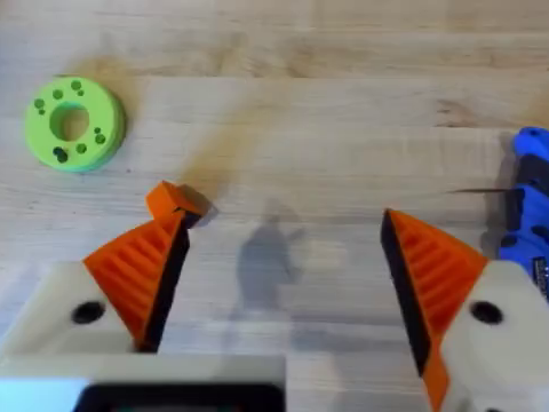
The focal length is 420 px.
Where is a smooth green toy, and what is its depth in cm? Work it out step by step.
Position in the image: (70, 93)
Opposite edges: (25, 124), (124, 124)
Apparent span = 124 - 25 = 99 px
True span ≈ 9.0 cm
Depth = focal length × true span / apparent span = 420 × 9.0 / 99 = 38.2 cm
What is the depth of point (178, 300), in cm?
38.2
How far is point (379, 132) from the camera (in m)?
0.39
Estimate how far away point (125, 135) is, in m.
0.40
